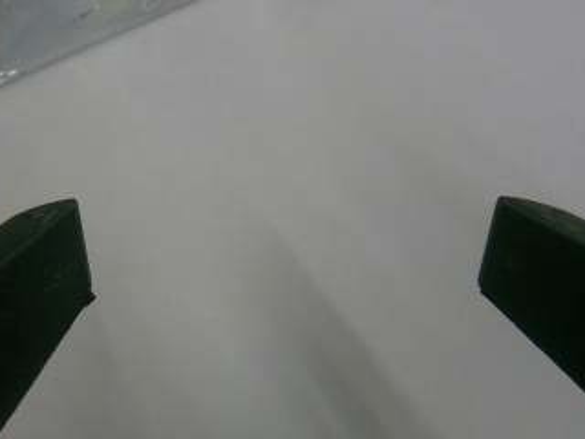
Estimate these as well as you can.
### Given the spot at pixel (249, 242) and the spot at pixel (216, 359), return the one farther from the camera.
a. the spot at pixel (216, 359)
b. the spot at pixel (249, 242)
b

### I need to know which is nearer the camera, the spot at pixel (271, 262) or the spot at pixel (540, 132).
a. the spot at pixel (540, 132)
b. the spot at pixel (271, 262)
b

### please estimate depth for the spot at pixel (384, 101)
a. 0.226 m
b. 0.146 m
a

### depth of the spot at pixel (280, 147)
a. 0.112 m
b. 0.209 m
b

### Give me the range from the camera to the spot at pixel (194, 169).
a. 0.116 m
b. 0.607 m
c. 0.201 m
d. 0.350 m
c

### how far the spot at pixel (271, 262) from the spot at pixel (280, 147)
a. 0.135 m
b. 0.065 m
b

